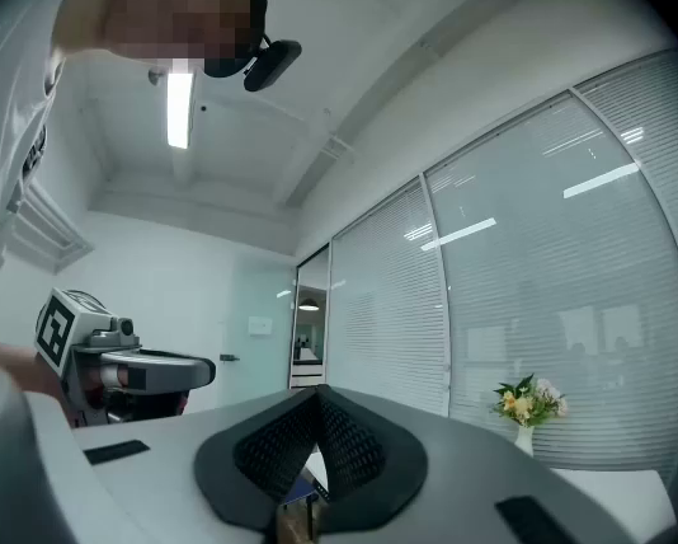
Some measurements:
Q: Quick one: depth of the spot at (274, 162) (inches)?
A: It's about 91.1 in away.
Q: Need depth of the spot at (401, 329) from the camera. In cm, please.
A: That's 108.6 cm.
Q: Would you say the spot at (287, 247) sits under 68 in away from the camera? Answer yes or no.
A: no
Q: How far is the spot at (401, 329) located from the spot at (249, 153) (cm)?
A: approx 263.1 cm
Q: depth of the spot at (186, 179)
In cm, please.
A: Around 205.4 cm.
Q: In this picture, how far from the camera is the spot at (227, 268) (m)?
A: Close to 2.170 m.
